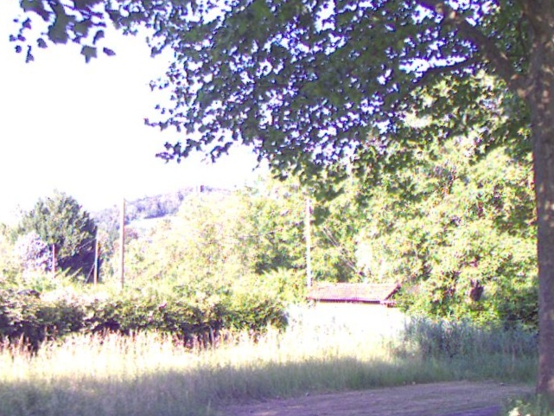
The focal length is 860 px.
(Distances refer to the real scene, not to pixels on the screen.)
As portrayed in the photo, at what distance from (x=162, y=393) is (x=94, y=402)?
3.19 m

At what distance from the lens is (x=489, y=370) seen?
2975 centimetres

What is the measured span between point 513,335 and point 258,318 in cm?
906

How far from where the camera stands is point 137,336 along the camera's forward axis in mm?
27253

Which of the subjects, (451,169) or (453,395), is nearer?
(453,395)

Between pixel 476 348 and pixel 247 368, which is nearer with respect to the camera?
pixel 247 368

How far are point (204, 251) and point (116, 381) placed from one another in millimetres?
60482

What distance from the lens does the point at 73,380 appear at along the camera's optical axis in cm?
1686

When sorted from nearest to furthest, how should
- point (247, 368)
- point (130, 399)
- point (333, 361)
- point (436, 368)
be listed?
point (130, 399) < point (247, 368) < point (333, 361) < point (436, 368)

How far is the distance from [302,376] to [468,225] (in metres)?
17.4

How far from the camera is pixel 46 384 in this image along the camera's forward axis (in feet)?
56.4

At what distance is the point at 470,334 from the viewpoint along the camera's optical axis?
106 ft

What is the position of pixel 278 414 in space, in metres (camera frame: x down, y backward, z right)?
(4.34, -18.78, 0.03)

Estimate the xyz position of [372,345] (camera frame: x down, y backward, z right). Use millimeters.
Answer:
(4750, -31612, 3343)

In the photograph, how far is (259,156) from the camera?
15.3 metres

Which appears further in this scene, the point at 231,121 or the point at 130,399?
the point at 130,399

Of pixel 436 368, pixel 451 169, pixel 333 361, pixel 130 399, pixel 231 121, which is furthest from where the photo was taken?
pixel 451 169

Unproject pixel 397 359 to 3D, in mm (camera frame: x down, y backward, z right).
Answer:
(4727, -28601, 3795)

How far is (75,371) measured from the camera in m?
17.9

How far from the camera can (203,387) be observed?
2031 centimetres

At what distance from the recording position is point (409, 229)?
4271 centimetres

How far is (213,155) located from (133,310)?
45.8 ft

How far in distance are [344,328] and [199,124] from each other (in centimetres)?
1962
